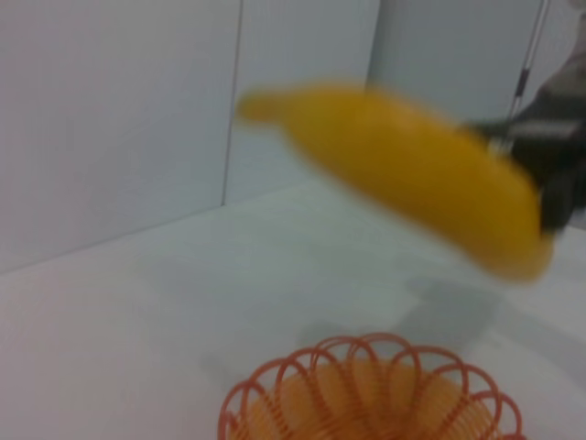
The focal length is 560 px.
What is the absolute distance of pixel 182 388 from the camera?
397mm

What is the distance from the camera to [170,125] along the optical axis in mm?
648

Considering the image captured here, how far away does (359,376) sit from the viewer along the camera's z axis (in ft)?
1.239

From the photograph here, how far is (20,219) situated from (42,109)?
0.103 metres

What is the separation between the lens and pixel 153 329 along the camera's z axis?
46.4 centimetres

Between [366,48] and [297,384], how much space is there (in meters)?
0.821

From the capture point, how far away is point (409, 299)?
1.889 feet

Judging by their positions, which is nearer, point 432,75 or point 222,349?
point 222,349

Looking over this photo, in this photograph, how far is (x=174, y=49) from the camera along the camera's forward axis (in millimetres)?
617

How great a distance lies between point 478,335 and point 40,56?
0.462m

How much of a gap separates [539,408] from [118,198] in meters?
0.452

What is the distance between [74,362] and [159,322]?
8.2cm

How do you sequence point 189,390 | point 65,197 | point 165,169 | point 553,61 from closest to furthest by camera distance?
point 189,390 → point 65,197 → point 165,169 → point 553,61

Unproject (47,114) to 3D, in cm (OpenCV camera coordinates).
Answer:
(-21.6, -9.8, 50.7)

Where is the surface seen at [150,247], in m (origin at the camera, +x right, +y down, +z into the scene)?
(-0.152, 0.027, 0.622)

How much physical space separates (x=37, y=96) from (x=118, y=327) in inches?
8.45

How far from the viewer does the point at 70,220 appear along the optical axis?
0.566m

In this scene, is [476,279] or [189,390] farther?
[476,279]

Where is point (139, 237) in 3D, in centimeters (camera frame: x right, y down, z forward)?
(-16.9, 1.8, 64.3)

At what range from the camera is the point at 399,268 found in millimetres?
650

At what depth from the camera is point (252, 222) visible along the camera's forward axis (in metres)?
0.741

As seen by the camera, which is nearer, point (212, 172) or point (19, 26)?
point (19, 26)

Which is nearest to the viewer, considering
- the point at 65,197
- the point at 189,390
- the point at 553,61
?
the point at 189,390
